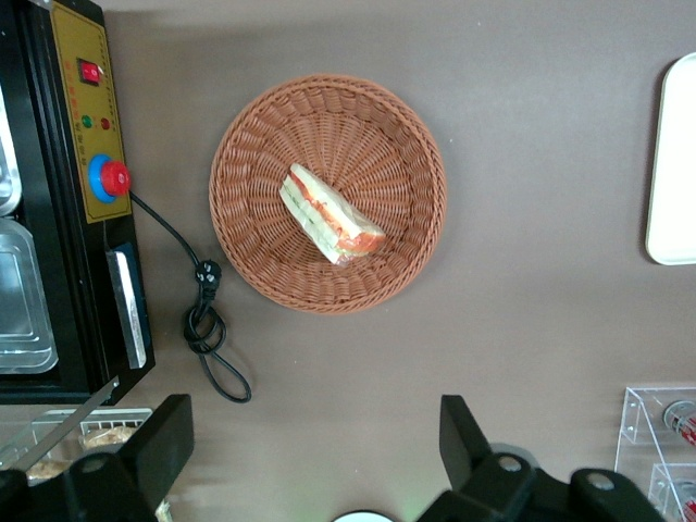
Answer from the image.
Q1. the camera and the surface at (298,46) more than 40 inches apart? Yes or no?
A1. No

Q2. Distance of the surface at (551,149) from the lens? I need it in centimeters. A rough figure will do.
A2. 55 centimeters

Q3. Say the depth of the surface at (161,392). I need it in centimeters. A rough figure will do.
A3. 66 centimeters

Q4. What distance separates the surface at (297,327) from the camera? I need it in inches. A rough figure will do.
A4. 25 inches

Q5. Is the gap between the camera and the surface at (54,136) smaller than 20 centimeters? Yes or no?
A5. No

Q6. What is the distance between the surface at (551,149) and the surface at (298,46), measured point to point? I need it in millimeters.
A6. 353 millimeters

